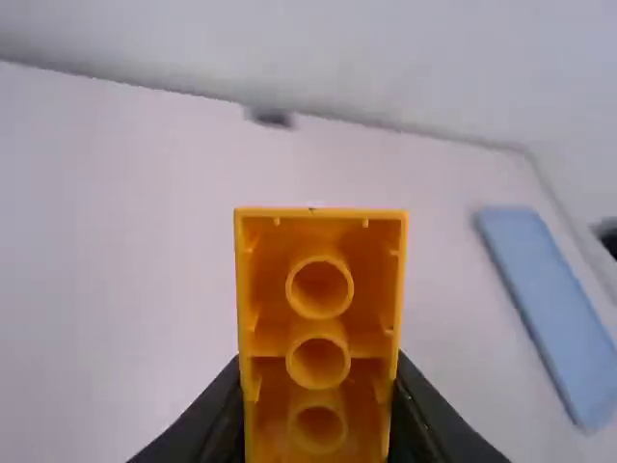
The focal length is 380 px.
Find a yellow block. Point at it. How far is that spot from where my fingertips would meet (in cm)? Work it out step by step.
Where the fingertips would meet: at (318, 371), depth ≈ 9.5 cm
Yellow block: at (318, 376), depth ≈ 7.3 cm
Forward = object depth - fingertip depth = 7.3 - 9.5 = -2.2 cm
Right of the fingertips ≈ 0.0 cm
Down from the fingertips ≈ -0.7 cm
Total distance = sqrt(forward^2 + right^2 + down^2) = sqrt((-2.2)^2 + 0.0^2 + (-0.7)^2) = 2.3 cm
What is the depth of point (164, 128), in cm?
37.5
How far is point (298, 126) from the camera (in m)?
0.498
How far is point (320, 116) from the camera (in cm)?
54.9
